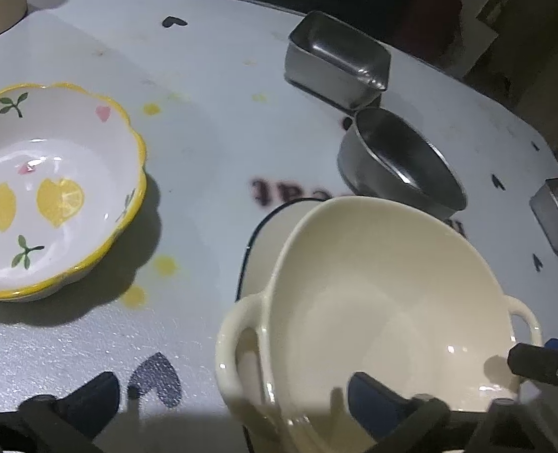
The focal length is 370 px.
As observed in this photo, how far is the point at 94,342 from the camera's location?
172 millimetres

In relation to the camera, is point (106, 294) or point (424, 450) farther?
point (106, 294)

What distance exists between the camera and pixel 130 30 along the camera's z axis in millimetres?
330

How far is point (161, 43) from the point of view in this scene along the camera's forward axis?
331 mm

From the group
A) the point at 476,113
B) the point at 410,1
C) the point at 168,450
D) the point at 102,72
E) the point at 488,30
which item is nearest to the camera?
the point at 168,450

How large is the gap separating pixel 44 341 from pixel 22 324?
0.054 ft

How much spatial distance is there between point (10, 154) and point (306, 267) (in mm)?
201

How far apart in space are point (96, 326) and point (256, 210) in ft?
0.429

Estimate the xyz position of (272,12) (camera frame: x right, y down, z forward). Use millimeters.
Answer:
(0, -298, 454)

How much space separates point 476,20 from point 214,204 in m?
2.442

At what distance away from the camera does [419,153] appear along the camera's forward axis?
32.2cm

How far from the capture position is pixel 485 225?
36.9cm

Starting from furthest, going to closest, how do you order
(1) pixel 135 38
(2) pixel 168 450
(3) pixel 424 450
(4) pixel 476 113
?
(4) pixel 476 113, (1) pixel 135 38, (2) pixel 168 450, (3) pixel 424 450

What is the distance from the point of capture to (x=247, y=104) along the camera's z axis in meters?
0.317

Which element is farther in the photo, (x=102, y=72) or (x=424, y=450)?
(x=102, y=72)

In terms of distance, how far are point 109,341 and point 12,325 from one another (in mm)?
57

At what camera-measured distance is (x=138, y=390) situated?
168 millimetres

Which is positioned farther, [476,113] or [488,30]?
[488,30]

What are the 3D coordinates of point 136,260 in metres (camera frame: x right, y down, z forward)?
(-0.083, 0.018, 0.206)

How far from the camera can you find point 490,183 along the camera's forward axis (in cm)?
42.7

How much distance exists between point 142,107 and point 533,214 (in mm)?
511

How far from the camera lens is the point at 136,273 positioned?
0.661ft

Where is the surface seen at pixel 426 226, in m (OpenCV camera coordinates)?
(0.084, -0.002, 0.201)
